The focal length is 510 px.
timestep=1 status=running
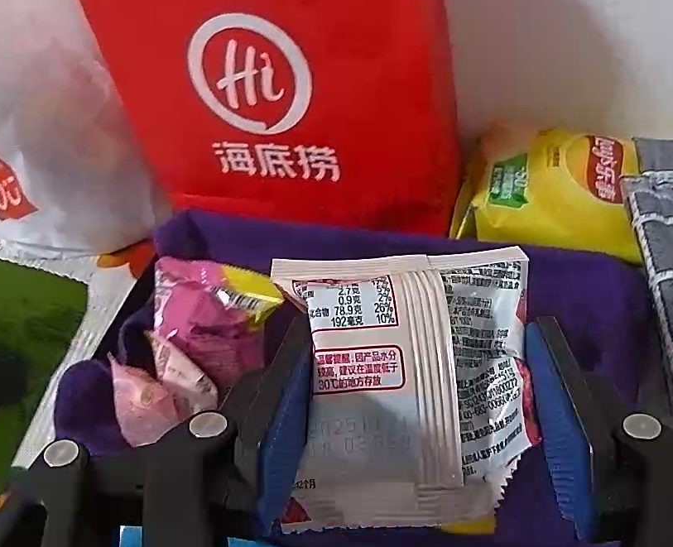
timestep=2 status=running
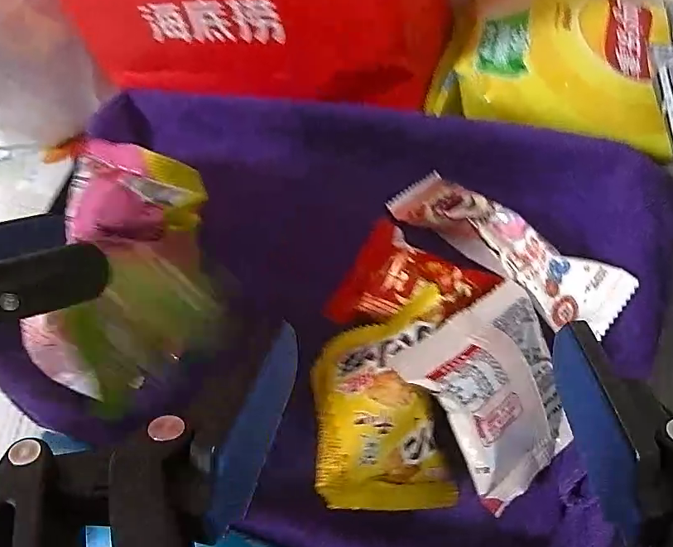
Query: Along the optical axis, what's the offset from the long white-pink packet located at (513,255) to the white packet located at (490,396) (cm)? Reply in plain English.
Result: About -4 centimeters.
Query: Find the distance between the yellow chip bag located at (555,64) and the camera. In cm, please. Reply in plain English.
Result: 23 centimeters.
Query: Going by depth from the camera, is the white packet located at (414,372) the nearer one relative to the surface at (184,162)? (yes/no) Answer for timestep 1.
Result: yes
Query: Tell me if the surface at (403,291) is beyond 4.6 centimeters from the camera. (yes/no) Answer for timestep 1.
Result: yes
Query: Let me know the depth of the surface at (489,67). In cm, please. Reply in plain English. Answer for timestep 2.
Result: 24 centimeters, roughly.
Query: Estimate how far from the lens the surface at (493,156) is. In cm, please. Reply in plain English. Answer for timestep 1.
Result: Somewhere near 35 centimeters.
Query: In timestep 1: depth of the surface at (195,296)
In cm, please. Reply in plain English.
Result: Maybe 30 centimeters.
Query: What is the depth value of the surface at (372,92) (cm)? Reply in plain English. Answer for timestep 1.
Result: Close to 27 centimeters.
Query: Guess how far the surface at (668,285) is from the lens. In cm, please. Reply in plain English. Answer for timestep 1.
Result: I'd say 24 centimeters.
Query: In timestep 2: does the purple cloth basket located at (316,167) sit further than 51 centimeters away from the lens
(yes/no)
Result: no
